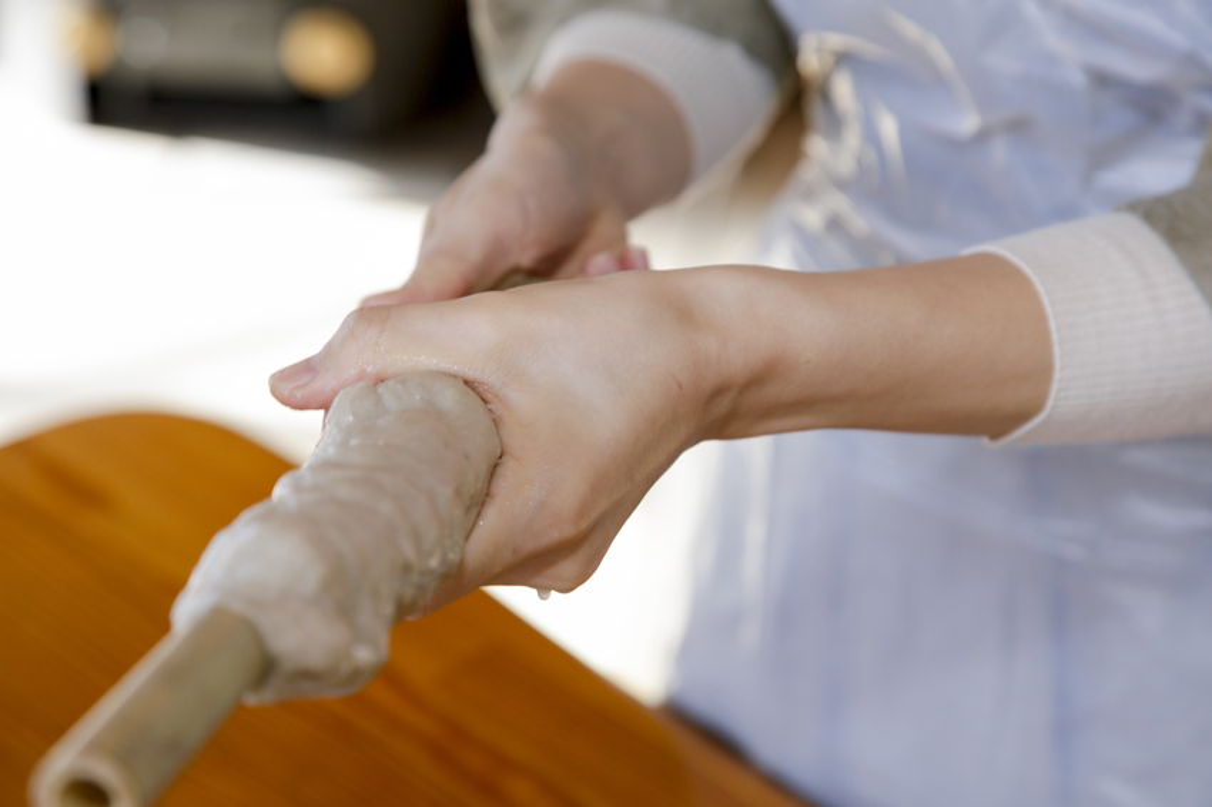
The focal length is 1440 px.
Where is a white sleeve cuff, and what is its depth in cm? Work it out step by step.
Position in the image: (680, 72)
Opposite edges: (566, 23), (769, 120)
Apparent size = sqrt((769 - 566)^2 + (120 - 23)^2) = 225 px
Actual size ≈ 9.3 cm
Depth = focal length * actual size / apparent size = 1440 * 9.3 / 225 = 59.5 cm
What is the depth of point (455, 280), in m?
0.47
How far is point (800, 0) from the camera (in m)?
0.57
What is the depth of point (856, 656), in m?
0.58
